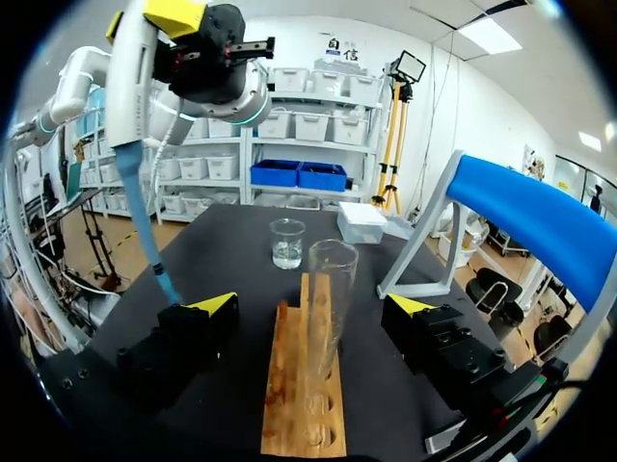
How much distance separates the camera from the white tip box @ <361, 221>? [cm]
48.7 centimetres.
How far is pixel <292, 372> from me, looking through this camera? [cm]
18.2 centimetres.
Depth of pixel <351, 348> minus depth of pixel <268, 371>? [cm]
4.1 centimetres.
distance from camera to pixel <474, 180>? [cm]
19.5 centimetres.
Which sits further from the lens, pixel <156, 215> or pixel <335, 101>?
Pixel <156, 215>.
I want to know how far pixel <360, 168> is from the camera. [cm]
224.2 centimetres.
